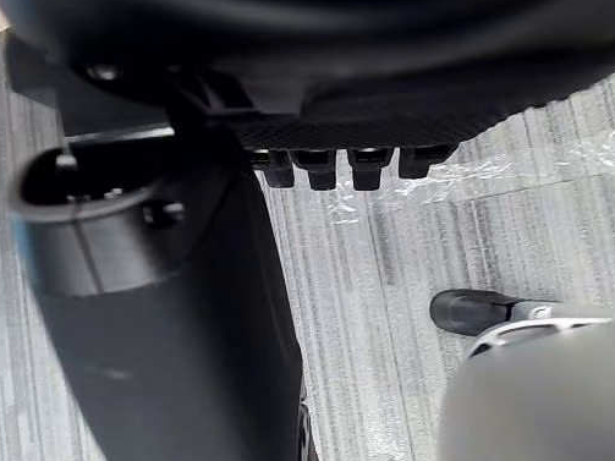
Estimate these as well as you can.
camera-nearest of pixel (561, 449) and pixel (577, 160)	pixel (561, 449)
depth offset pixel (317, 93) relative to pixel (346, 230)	-54.7 centimetres
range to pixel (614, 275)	49.3 centimetres
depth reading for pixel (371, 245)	59.1 centimetres
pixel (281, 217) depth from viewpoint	63.8 centimetres
